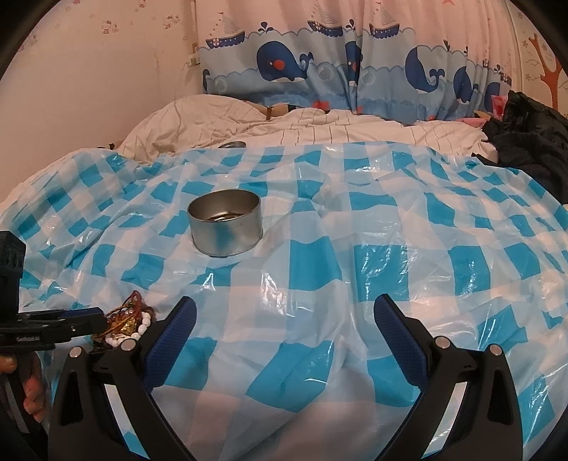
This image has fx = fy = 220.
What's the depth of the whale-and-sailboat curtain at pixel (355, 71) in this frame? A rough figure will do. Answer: Approx. 28 in
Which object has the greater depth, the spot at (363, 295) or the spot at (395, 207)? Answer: The spot at (395, 207)
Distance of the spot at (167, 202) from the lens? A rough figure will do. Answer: Approx. 16 in
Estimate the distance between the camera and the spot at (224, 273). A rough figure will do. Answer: Approx. 8 in
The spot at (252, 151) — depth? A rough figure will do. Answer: Approx. 24 in
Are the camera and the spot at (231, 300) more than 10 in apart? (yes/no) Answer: No
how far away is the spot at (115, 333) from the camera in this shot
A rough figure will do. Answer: Approx. 6 in
